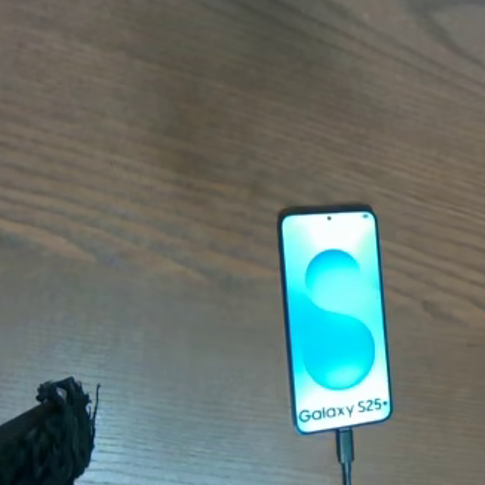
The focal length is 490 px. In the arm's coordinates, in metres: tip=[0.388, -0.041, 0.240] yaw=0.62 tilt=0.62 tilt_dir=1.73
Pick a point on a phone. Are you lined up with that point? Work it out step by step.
Phone: pixel (332, 277)
Going straight down, the gripper lands at: (194, 336)
Error right in the picture ≈ 0.097 m
Error up in the picture ≈ 0.043 m
Picture right, in the arm's axes = (cos(yaw), sin(yaw)) = (cos(0.62), sin(0.62)) = (0.814, 0.581)
Picture up, in the arm's axes = (-sin(yaw), cos(yaw)) = (-0.581, 0.814)
Move = error right · picture right + error up · picture up = 0.097 · (0.814, 0.581) + 0.043 · (-0.581, 0.814) = (0.054, 0.091) m
New position = tip + move = (0.388, -0.041) + (0.054, 0.091) = (0.442, 0.050) m
Length of the move = √(0.054² + 0.091²) = 0.106 m
Lined up (within 0.02 m)? 0.106 ≥ 0.02, so no
